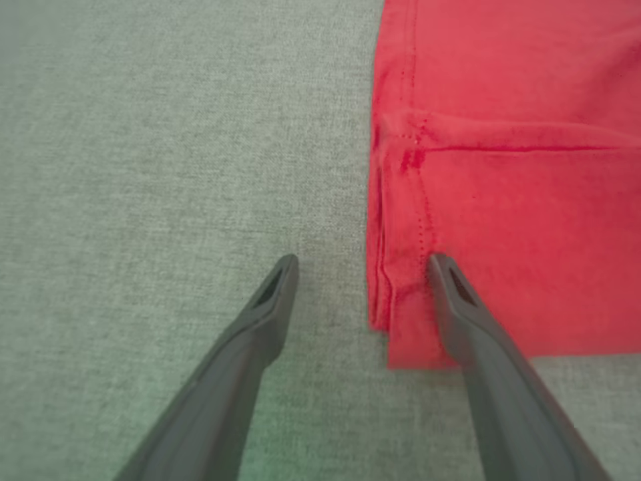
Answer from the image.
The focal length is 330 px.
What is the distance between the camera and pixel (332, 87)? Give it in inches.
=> Around 5.5 in.
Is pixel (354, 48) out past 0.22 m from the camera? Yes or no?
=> no
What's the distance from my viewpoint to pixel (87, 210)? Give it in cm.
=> It's 12.4 cm away.
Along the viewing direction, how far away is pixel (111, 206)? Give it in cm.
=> Roughly 12.3 cm from the viewpoint.
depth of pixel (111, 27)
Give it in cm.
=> Somewhere near 17.3 cm.
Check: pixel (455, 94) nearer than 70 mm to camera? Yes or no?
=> no
